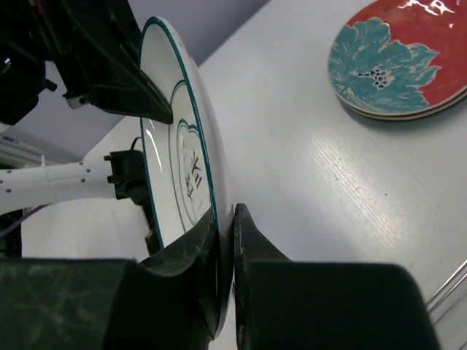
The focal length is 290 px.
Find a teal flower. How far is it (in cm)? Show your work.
Location: (378, 76)
Edges: (333, 43), (423, 95)
Size in the image = sqrt((423 - 333)**2 + (95 - 43)**2) = 104 px
Actual size ~ 16.5 cm
Distance = focal length * actual size / size in the image = 290 * 16.5 / 104 = 46.0 cm
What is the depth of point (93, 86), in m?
0.240
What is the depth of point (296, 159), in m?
0.496
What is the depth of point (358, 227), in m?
0.415
